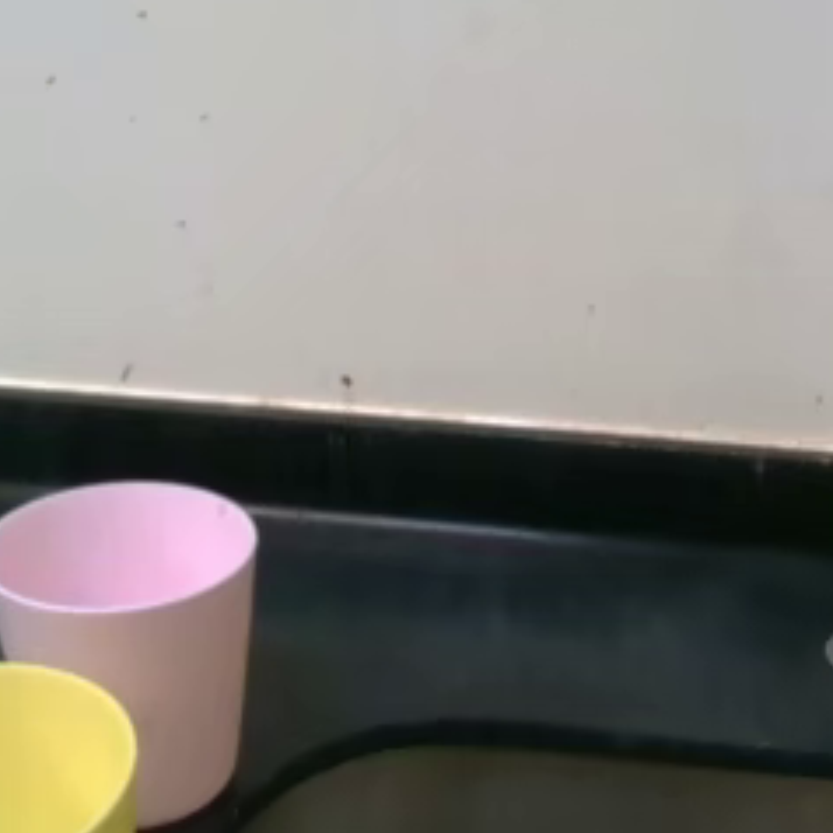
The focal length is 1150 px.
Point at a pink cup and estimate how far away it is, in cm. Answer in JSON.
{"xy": [113, 561], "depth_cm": 34.6}
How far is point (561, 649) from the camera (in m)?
0.42
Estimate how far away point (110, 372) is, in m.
0.51
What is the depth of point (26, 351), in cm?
51.2
